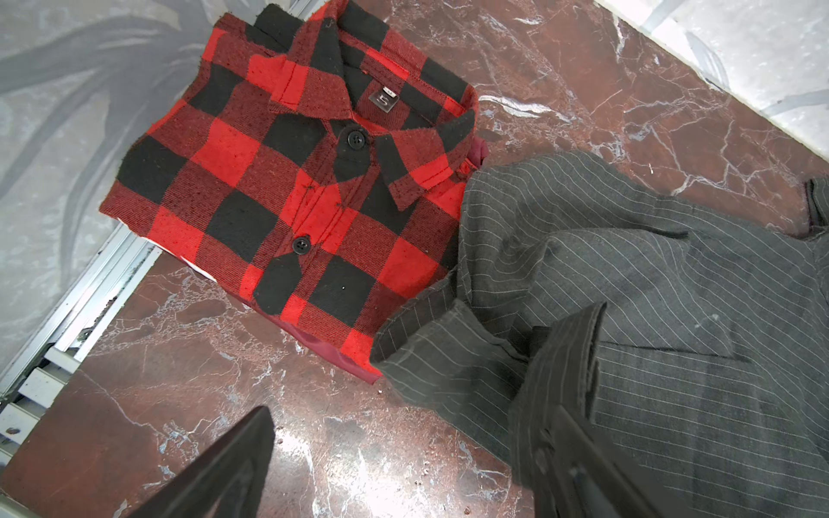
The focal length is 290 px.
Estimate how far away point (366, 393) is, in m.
0.27
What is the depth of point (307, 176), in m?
0.21
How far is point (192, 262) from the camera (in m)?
0.22
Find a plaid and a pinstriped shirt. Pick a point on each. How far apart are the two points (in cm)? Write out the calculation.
Plaid: pixel (246, 173), depth ≈ 21.4 cm
Pinstriped shirt: pixel (617, 303), depth ≈ 28.9 cm
Gap across the image ≈ 34.1 cm
Depth gap = 28.9 - 21.4 = 7.5 cm
Straight-line distance = sqrt(gap across the image^2 + depth gap^2) = sqrt(34.1^2 + 7.5^2) = 34.9 cm
